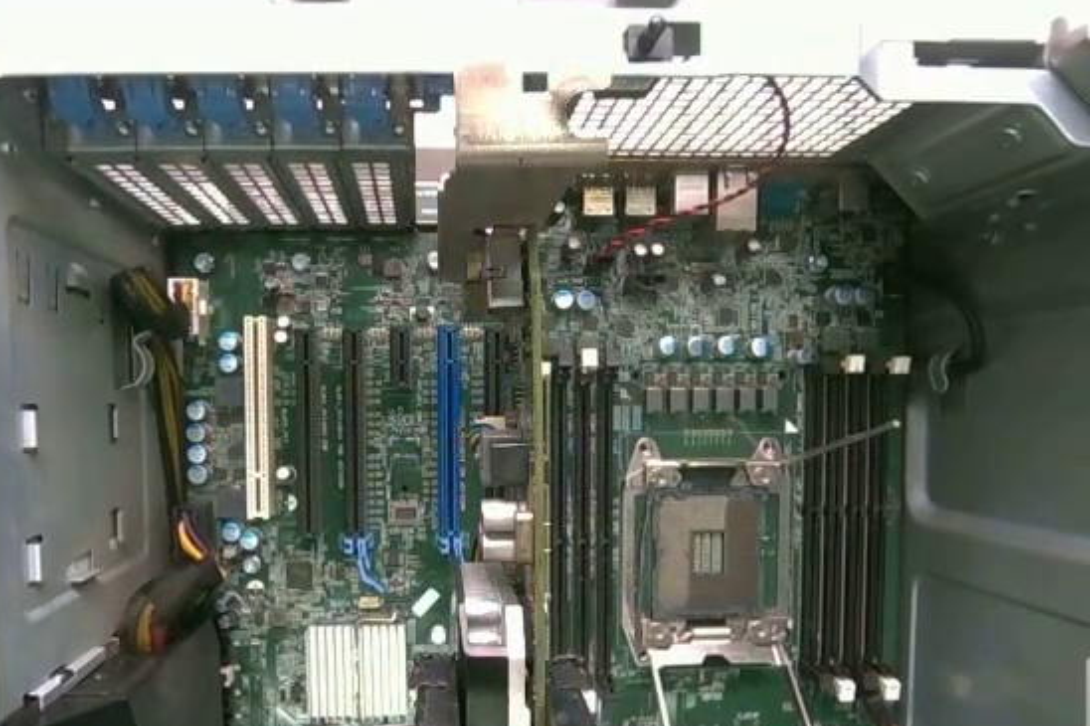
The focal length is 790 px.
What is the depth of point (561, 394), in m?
0.343
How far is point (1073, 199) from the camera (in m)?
0.254
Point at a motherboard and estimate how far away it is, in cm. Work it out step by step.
Position in the image: (717, 353)
Edges: (191, 488), (900, 482)
Apparent span = √((900 − 191)² + (488 − 482)²) = 709 px
Real span ≈ 31.6 cm
Distance from the camera = focal length × real span / apparent span = 790 × 31.6 / 709 = 35.2 cm
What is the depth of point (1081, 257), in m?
0.261
